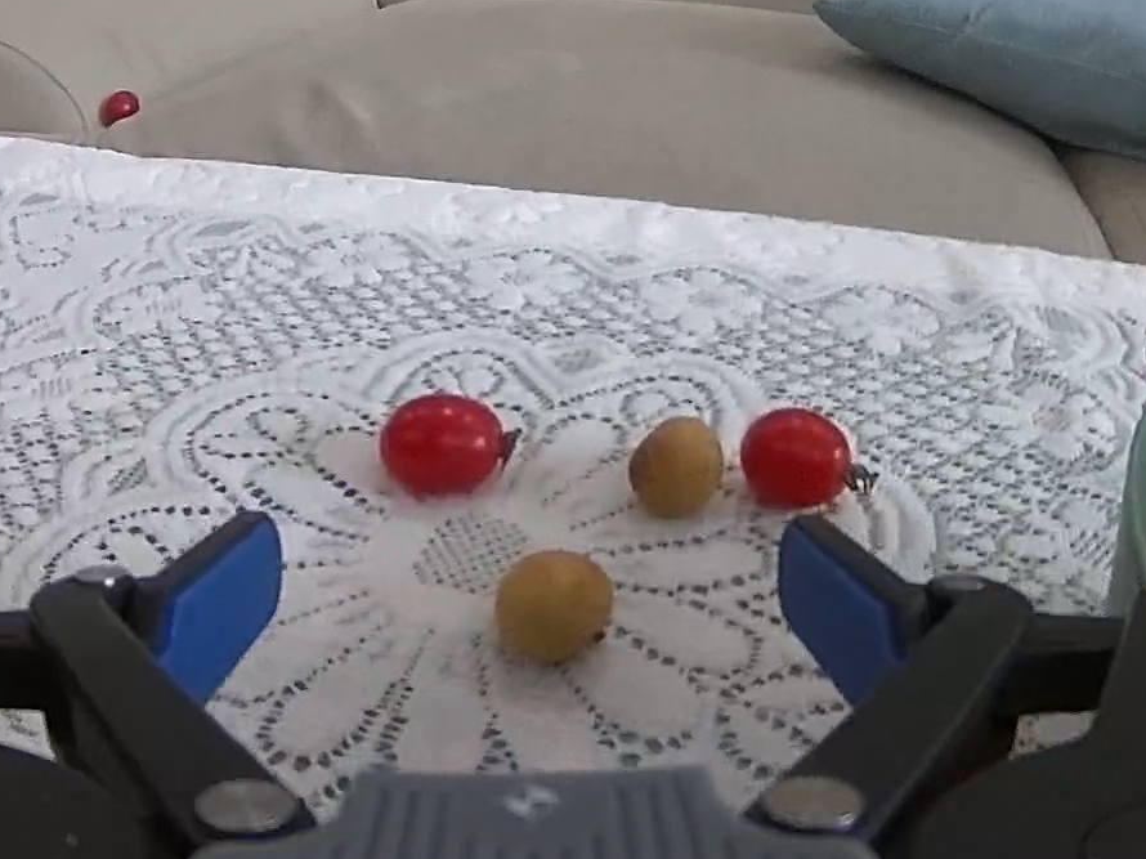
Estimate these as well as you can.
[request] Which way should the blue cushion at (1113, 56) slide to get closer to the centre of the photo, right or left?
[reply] left
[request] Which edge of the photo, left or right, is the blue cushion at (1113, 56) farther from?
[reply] left
